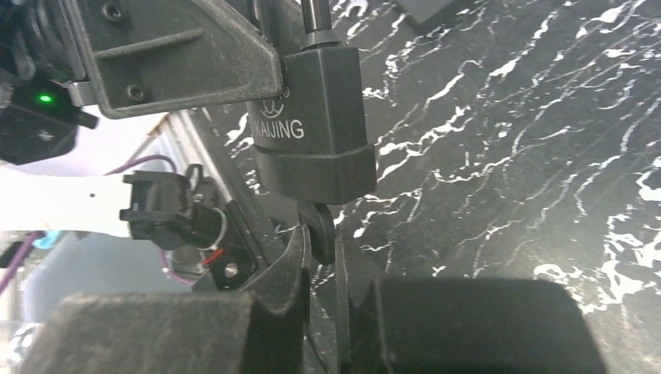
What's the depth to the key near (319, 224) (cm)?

approximately 12.9cm

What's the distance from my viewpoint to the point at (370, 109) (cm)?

approximately 45.8cm

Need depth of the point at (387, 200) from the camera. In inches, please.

approximately 15.8in

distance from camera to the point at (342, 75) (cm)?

approximately 10.3cm

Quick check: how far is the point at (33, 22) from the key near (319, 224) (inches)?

approximately 7.5in

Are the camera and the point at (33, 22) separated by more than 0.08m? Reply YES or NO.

YES

